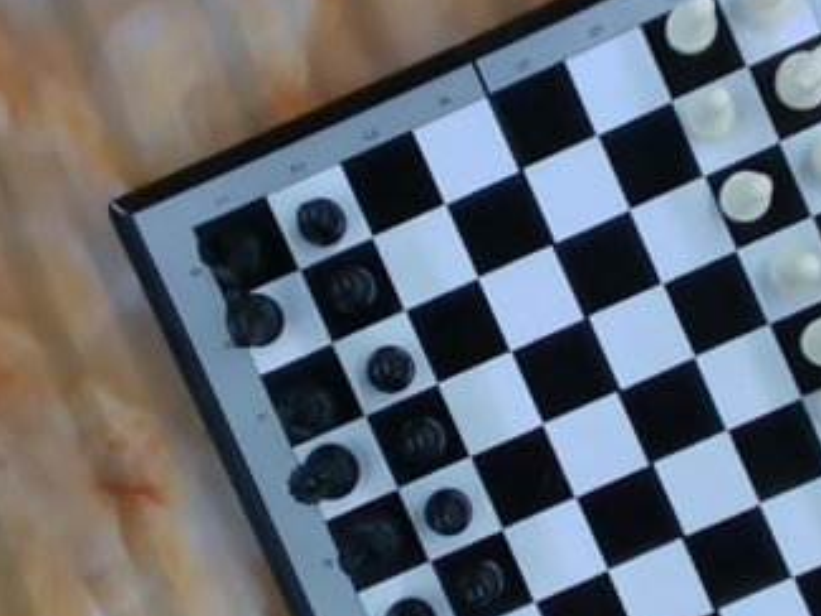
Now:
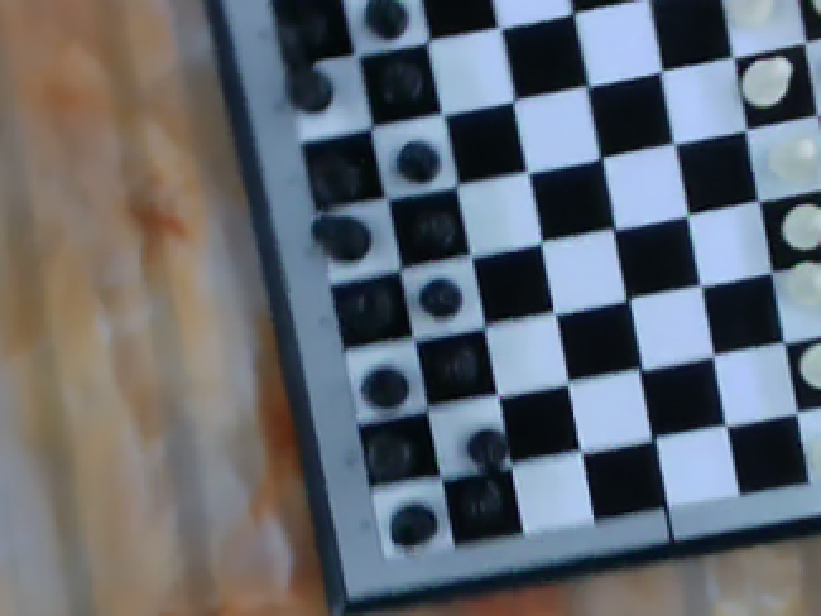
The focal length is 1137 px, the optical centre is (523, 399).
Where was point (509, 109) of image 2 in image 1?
[474, 288]
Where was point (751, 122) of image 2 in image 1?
[740, 240]
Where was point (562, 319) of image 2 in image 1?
[583, 501]
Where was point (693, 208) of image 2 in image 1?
[698, 348]
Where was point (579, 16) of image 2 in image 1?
[528, 171]
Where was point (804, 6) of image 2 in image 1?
[769, 102]
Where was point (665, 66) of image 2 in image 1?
[632, 203]
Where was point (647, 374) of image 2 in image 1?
[692, 540]
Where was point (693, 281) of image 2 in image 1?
[717, 427]
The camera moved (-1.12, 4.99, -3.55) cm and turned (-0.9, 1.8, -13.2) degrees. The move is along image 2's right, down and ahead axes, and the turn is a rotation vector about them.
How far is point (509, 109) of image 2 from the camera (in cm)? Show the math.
Match in image 1: (474, 288)
Lens distortion: small
With the camera's turn undone = (474, 288) rotated by (0.9, -1.8, 13.2) degrees = (467, 258)
Shift in y = 258 - 109 = 149 px
Pixels from centre = 258 - 399 = -141 px
Depth = (focal length * move down - pixels from centre * move ahead) / shift = (1137 * 4.99 - (-141) * (-3.55)) / 149 = (5673.63 - 500.55) / 149 = 5173.08 / 149 = 34.7 cm
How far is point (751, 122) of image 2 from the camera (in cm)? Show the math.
Match in image 1: (740, 240)
Lens distortion: small
With the camera's turn undone = (740, 240) rotated by (0.9, -1.8, 13.2) degrees = (736, 272)
Shift in y = 272 - 122 = 150 px
Pixels from centre = 272 - 399 = -127 px
Depth = (focal length * move down - pixels from centre * move ahead) / shift = (1137 * 4.99 - (-127) * (-3.55)) / 150 = (5673.63 - 450.85) / 150 = 5222.78 / 150 = 34.8 cm
